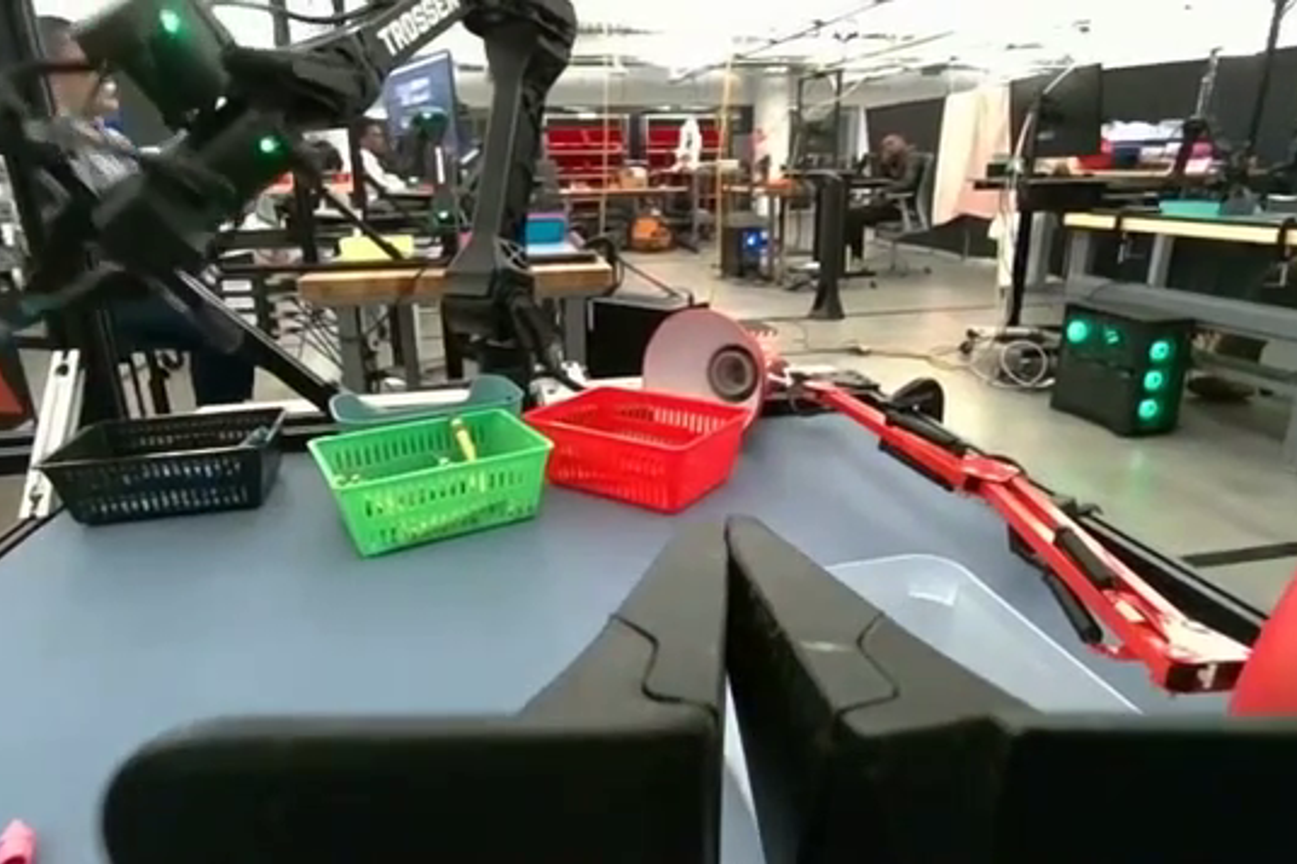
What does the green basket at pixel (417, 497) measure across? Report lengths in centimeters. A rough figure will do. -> 14 centimeters
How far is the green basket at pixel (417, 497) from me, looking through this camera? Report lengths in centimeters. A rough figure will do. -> 52 centimeters
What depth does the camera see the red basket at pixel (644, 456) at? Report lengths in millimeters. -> 562 millimeters
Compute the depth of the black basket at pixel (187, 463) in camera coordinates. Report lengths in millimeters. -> 571 millimeters
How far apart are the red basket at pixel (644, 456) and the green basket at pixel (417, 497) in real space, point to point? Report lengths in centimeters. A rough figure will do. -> 16 centimeters
